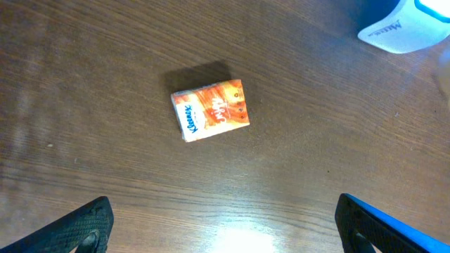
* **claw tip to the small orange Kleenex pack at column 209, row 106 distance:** 16 centimetres.
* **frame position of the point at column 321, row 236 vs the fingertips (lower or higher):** Lower.
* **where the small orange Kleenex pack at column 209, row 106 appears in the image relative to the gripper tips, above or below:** Above.
